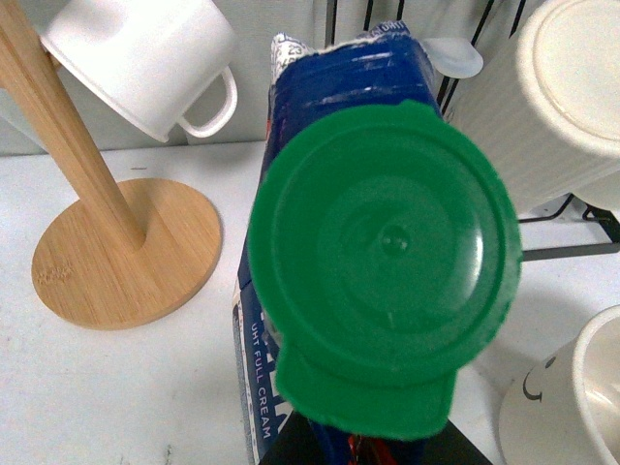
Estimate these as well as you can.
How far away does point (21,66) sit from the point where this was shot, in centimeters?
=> approx. 16 centimeters
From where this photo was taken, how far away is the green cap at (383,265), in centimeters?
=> approx. 6 centimeters
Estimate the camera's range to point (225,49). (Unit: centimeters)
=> approx. 19 centimeters
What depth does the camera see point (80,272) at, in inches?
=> approx. 10 inches
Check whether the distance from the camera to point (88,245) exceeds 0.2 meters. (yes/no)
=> yes
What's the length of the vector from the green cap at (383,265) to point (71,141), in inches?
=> approx. 8 inches
